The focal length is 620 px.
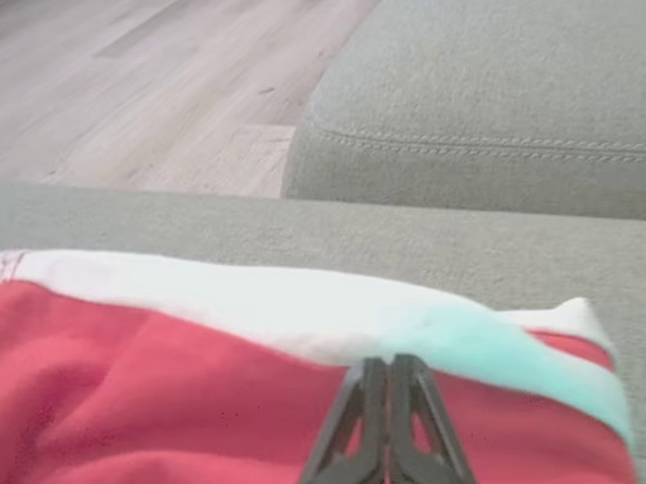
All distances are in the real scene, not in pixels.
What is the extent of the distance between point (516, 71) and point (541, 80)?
0.02 m

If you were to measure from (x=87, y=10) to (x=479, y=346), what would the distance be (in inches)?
86.61

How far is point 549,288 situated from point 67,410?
0.523ft

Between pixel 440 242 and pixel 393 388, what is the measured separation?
166 millimetres

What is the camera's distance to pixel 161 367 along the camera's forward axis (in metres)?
0.13

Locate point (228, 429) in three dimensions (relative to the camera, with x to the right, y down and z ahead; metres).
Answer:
(-0.019, 0.037, 0.120)

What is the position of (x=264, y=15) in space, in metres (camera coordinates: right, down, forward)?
(-0.148, -0.593, 1.759)

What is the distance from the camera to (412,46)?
0.48 metres

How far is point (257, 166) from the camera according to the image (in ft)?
3.69

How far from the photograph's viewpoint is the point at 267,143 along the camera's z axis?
1188 mm

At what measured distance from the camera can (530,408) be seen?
4.51 inches

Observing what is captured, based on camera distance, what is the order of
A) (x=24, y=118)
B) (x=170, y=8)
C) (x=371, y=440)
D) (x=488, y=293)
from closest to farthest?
1. (x=371, y=440)
2. (x=488, y=293)
3. (x=24, y=118)
4. (x=170, y=8)

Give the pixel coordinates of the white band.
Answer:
[278, 306]

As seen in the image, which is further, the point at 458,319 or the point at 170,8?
the point at 170,8

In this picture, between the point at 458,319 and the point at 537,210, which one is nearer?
the point at 458,319

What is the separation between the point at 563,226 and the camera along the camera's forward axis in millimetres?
255

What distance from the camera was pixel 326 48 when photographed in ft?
4.99

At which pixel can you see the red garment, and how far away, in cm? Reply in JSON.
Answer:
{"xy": [103, 477], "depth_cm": 11.6}

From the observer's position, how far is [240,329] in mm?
127
